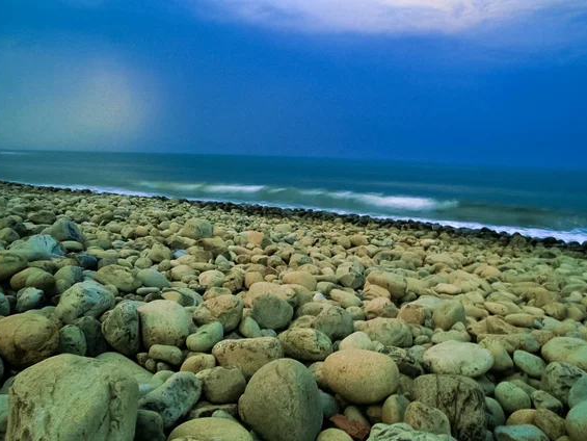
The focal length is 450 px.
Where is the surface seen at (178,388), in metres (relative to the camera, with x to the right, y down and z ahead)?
(-0.43, 0.62, 1.67)

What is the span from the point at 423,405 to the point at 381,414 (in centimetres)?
20

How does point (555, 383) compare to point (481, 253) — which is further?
point (481, 253)

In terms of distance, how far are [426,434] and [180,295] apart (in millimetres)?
1746

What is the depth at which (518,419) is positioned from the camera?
6.22 feet

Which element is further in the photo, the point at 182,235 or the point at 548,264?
the point at 548,264

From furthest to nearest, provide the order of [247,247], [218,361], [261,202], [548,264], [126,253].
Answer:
[261,202] → [548,264] → [247,247] → [126,253] → [218,361]

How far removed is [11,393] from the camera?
126 cm

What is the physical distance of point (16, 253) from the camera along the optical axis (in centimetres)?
260

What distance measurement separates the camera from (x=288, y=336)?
216 cm

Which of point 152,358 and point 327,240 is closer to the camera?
point 152,358

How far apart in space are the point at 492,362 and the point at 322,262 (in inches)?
86.5

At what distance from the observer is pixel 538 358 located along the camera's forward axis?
7.81 ft

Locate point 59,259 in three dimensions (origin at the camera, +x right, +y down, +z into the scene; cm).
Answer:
(-148, 25, 286)

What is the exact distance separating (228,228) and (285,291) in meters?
3.71

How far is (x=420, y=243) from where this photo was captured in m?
7.18

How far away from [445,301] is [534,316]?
0.71 metres

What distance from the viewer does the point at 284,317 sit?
101 inches

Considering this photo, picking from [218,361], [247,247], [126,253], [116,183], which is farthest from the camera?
[116,183]

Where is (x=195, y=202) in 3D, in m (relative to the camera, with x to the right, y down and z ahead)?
(-2.89, -0.54, 13.35)

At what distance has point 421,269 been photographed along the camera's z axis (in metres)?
4.67

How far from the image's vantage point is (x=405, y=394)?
191 centimetres

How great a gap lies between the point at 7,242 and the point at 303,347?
7.89ft
